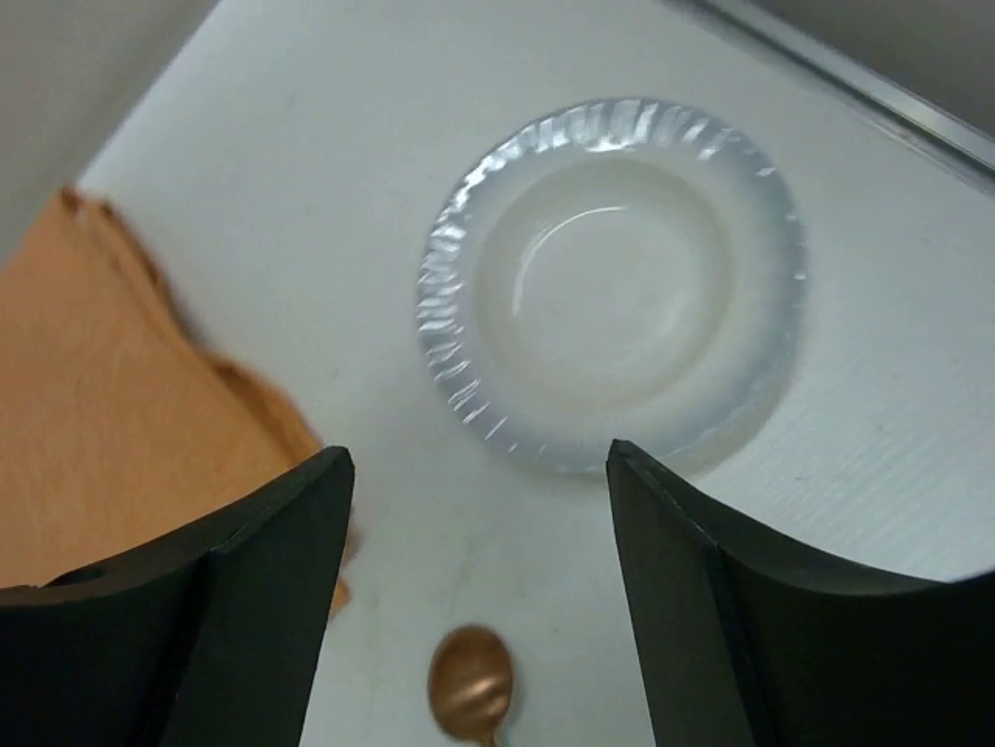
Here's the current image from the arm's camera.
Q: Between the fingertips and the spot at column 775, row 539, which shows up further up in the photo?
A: the fingertips
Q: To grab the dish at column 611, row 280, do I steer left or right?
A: right
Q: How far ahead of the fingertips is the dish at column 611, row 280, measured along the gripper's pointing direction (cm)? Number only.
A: 16.1
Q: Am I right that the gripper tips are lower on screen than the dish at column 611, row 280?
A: yes
